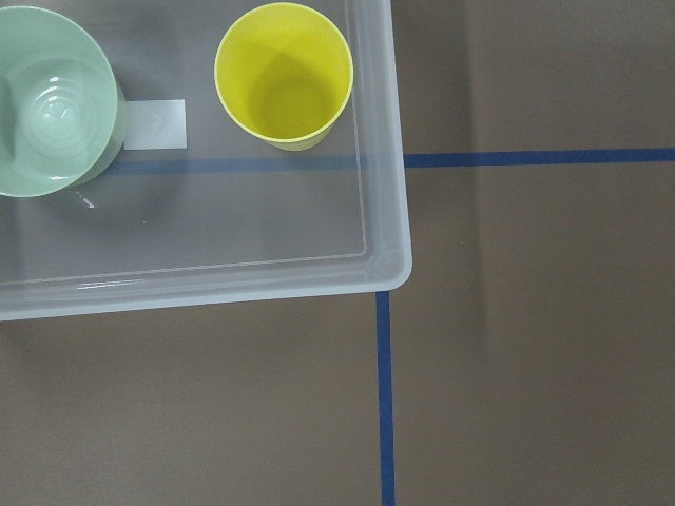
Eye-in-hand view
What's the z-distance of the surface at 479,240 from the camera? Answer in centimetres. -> 35.8
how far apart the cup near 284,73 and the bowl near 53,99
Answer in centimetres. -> 16.6
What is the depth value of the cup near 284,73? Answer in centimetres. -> 33.6
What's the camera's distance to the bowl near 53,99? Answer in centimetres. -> 34.7
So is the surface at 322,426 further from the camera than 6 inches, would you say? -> yes
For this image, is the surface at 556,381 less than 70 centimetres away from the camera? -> yes
